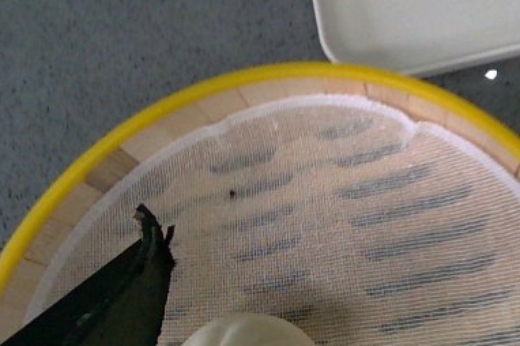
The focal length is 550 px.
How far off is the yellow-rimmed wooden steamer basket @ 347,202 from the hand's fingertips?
The fingertips are 12.2 cm from the yellow-rimmed wooden steamer basket @ 347,202.
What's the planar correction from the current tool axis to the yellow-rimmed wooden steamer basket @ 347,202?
In gripper coordinates, pointing the fingers straight at the yellow-rimmed wooden steamer basket @ 347,202 calls for a shift of 0.5 cm left and 6.6 cm down.
